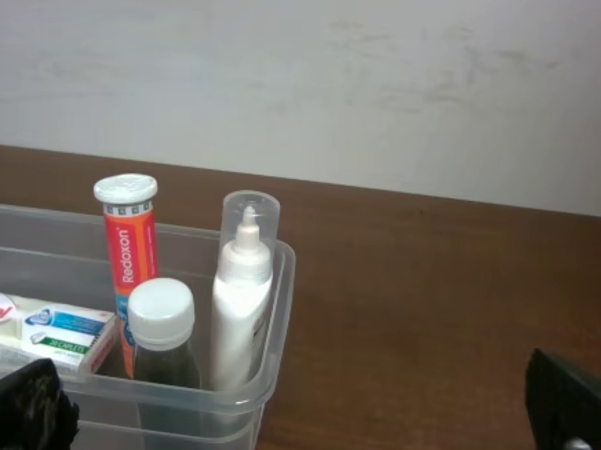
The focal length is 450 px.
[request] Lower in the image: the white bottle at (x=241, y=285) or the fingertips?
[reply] In the image, the fingertips appear lower than the white bottle at (x=241, y=285).
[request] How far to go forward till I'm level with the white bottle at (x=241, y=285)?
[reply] I'd say 13.2 centimeters.
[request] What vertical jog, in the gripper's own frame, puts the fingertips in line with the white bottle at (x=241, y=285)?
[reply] Go 6.1 centimeters down.
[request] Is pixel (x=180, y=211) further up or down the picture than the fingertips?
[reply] In the picture, pixel (x=180, y=211) appears further up.
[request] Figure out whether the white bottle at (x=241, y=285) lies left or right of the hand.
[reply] Pretty sure it's left.
